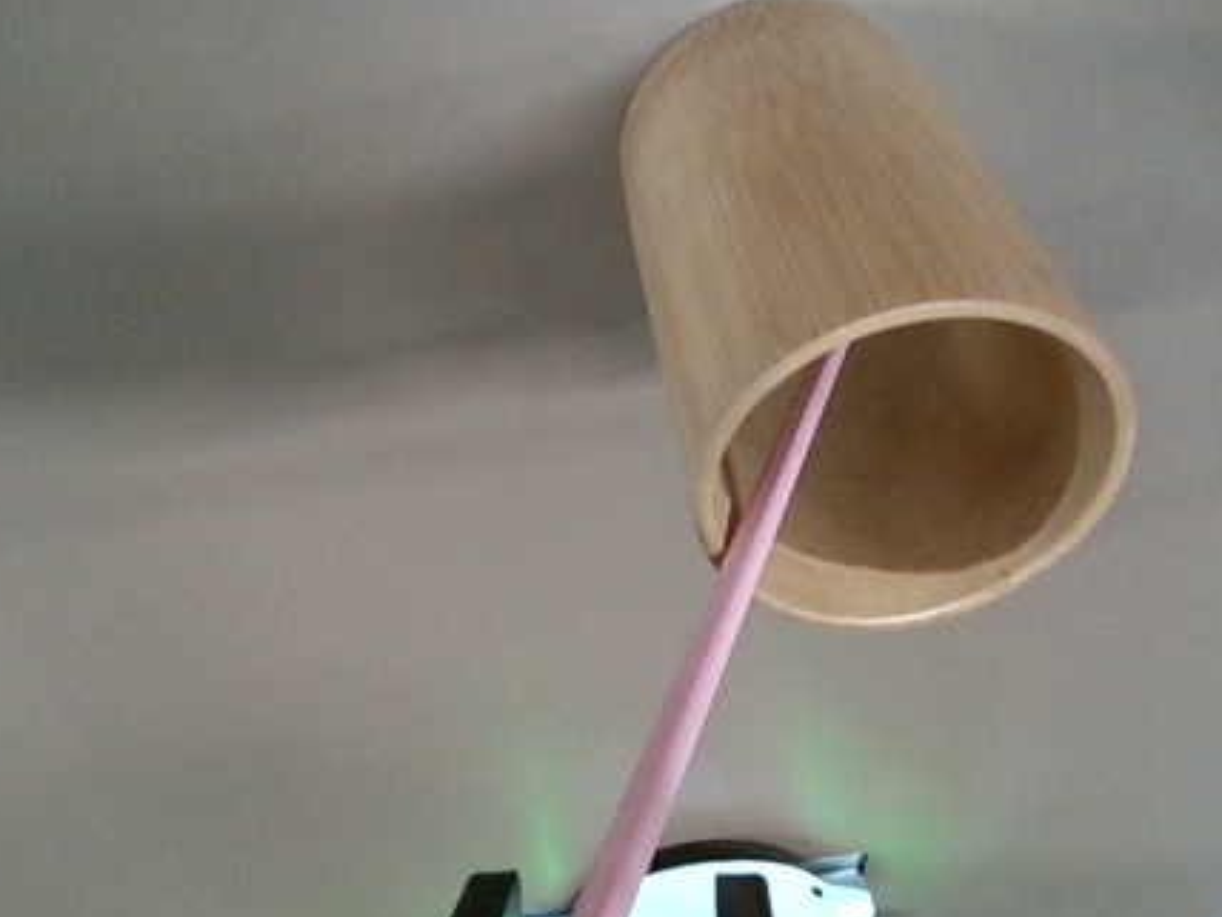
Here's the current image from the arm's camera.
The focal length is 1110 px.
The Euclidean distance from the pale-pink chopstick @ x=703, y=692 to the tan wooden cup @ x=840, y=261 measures 0.07 meters.
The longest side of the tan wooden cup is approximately 0.14 meters.
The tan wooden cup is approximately 0.07 meters in width.
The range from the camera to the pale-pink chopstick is 0.18 meters.
